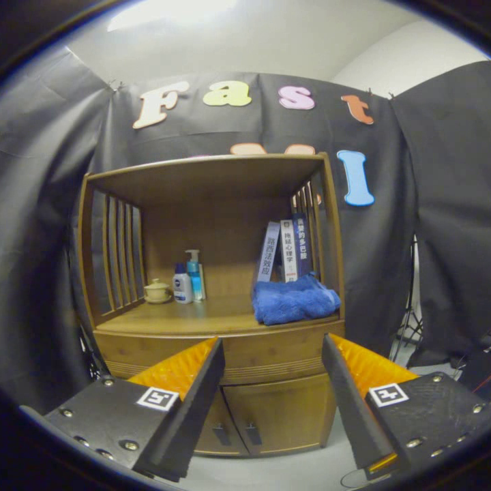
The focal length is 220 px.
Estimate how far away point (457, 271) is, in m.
0.81
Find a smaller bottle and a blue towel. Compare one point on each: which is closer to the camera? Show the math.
Smaller bottle: pixel (183, 290), depth ~ 62.6 cm
Blue towel: pixel (294, 301), depth ~ 41.0 cm
Compare the depths: 41.0 < 62.6
Answer: blue towel
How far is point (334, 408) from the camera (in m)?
0.43
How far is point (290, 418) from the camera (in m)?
0.41
